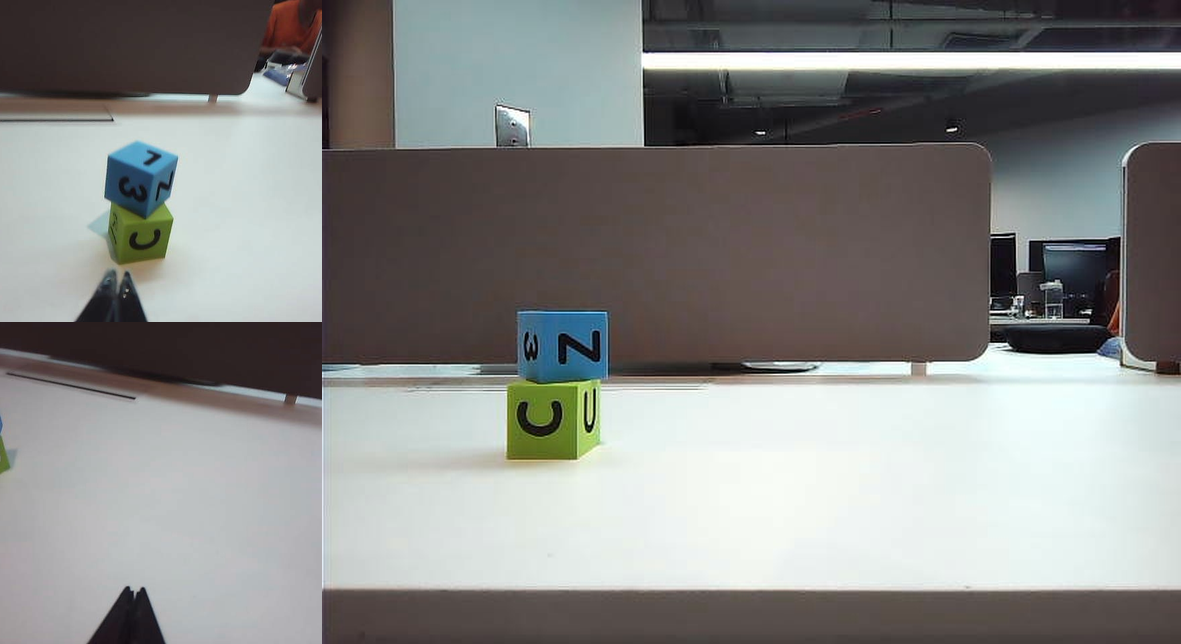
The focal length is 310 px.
Moving forward 80 millimetres along where it's aimed, does the hand stay short of the blue cube near [140, 177]? Write 1 for yes and 0 for no. 1
